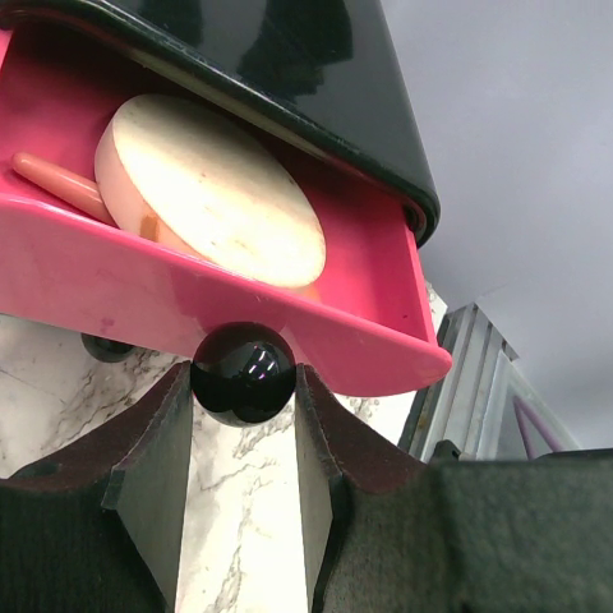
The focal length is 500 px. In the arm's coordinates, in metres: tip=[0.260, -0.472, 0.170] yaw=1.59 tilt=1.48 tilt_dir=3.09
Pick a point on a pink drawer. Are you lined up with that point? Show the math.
Pink drawer: at (110, 275)
Spot straight below the gripper: (244, 375)
Offset right in the image ≈ -0.048 m
Offset up in the image ≈ 0.008 m
Image right, in the arm's axes = (cos(yaw), sin(yaw)) = (cos(1.59), sin(1.59)) = (-0.019, 1.000)
Image up, in the arm's axes = (-sin(yaw), cos(yaw)) = (-1.000, -0.019)
Move = offset right × image right + offset up × image up = -0.048 × (-0.019, 1.000) + 0.008 × (-1.000, -0.019) = (-0.007, -0.048) m
Target = tip + move = (0.260, -0.472) + (-0.007, -0.048) = (0.253, -0.520) m
Length of the move = √((-0.007)² + (-0.048)²) = 0.049 m
Lined up (within 0.02 m)? 0.049 ≥ 0.02, so no
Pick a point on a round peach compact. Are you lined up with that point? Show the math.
Round peach compact: at (206, 192)
Spot straight below the gripper: (244, 375)
Offset right in the image ≈ -0.023 m
Offset up in the image ≈ 0.055 m
Image right, in the arm's axes = (cos(yaw), sin(yaw)) = (cos(1.59), sin(1.59)) = (-0.019, 1.000)
Image up, in the arm's axes = (-sin(yaw), cos(yaw)) = (-1.000, -0.019)
Move = offset right × image right + offset up × image up = -0.023 × (-0.019, 1.000) + 0.055 × (-1.000, -0.019) = (-0.055, -0.024) m
Target = tip + move = (0.260, -0.472) + (-0.055, -0.024) = (0.205, -0.496) m
Length of the move = √((-0.055)² + (-0.024)²) = 0.060 m
Lined up (within 0.02 m)? 0.060 ≥ 0.02, so no
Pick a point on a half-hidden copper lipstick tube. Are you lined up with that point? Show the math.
Half-hidden copper lipstick tube: at (59, 185)
Spot straight below the gripper: (244, 375)
Offset right in the image ≈ -0.063 m
Offset up in the image ≈ 0.047 m
Image right, in the arm's axes = (cos(yaw), sin(yaw)) = (cos(1.59), sin(1.59)) = (-0.019, 1.000)
Image up, in the arm's axes = (-sin(yaw), cos(yaw)) = (-1.000, -0.019)
Move = offset right × image right + offset up × image up = -0.063 × (-0.019, 1.000) + 0.047 × (-1.000, -0.019) = (-0.046, -0.064) m
Target = tip + move = (0.260, -0.472) + (-0.046, -0.064) = (0.214, -0.536) m
Length of the move = √((-0.046)² + (-0.064)²) = 0.079 m
Lined up (within 0.02 m)? 0.079 ≥ 0.02, so no
